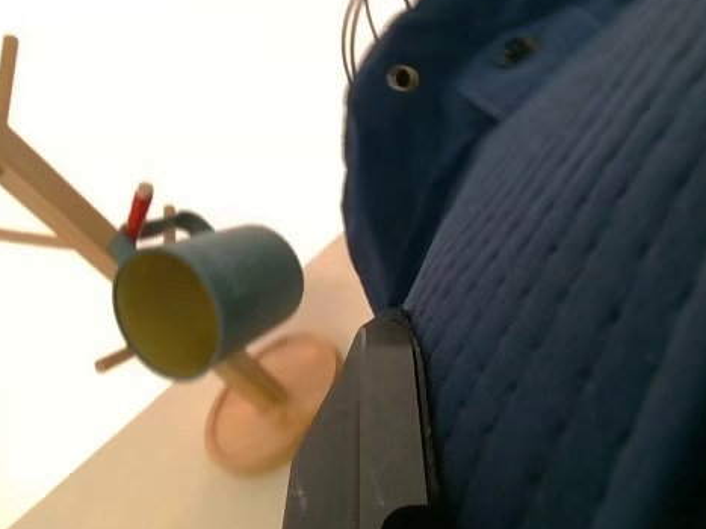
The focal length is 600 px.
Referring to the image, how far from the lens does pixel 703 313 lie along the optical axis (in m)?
0.073

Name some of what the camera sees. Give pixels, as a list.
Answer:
- mug (203, 296)

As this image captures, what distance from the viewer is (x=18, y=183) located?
1.253ft

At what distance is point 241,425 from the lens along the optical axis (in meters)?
0.504

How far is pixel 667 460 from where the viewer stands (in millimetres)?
70

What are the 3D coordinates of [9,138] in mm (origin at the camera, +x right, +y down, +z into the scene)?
(-220, -81, 383)

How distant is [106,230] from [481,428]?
38.9cm

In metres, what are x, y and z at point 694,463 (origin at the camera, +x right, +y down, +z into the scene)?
(0.040, 0.024, 0.069)

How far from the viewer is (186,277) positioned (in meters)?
0.381

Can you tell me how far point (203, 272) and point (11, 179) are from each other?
0.145 metres

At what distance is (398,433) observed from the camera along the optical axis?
6.9cm

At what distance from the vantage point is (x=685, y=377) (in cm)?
7.2

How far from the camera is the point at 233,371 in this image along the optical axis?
19.05 inches
